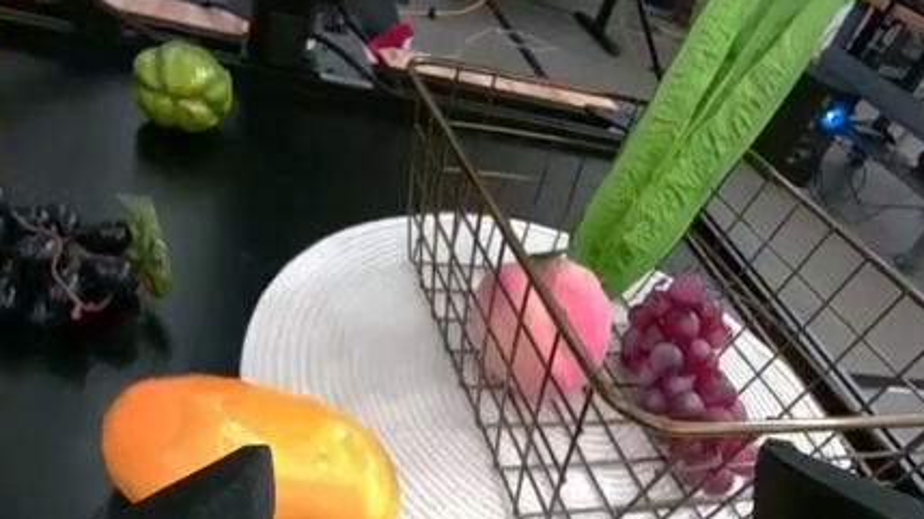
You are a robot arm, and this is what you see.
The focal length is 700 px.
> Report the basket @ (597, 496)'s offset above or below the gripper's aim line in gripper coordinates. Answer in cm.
12.8 down
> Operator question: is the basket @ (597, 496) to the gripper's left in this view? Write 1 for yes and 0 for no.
0
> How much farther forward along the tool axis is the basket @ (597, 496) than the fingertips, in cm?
20.9
